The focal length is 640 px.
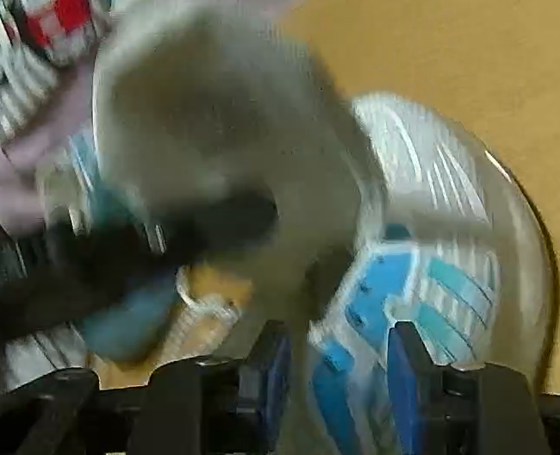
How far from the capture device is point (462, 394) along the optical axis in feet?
0.303

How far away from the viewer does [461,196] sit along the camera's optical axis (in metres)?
0.227

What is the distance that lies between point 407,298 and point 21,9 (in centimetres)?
61.9

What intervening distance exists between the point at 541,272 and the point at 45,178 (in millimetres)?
367

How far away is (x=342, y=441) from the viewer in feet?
0.506

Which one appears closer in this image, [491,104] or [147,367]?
[491,104]

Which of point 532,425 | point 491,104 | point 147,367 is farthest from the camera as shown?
point 147,367

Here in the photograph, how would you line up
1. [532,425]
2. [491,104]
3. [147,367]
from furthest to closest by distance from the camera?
1. [147,367]
2. [491,104]
3. [532,425]

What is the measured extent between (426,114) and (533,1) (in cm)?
11.3

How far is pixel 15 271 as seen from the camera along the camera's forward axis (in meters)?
0.146

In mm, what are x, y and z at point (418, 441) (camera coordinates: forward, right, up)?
(89, 20, -32)

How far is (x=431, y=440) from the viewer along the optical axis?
0.088m

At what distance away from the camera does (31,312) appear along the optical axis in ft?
0.489

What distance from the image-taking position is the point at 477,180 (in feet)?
0.770

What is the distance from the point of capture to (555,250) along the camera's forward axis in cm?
23.9

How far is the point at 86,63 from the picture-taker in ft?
2.227

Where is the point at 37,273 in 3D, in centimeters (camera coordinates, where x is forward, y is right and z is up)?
(14.8, -5.9, -1.2)

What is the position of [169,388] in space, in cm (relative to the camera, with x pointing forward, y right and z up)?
(8.7, -1.6, -2.2)

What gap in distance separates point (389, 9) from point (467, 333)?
280 mm

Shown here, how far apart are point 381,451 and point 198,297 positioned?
278 millimetres

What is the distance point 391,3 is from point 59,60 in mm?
420
